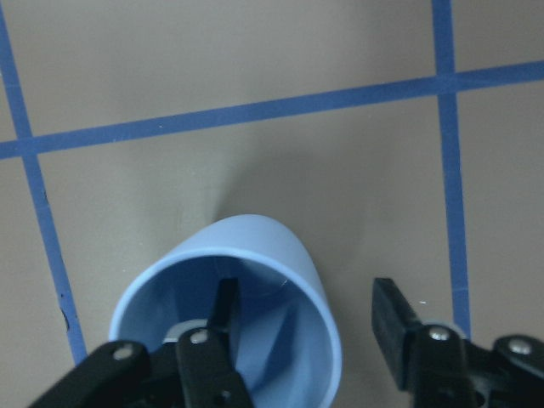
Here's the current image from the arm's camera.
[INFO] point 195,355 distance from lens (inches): 4.0
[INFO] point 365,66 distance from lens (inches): 8.4
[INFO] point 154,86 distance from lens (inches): 8.7
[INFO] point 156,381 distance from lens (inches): 3.9
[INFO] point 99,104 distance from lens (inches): 8.8
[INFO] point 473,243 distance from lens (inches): 9.0
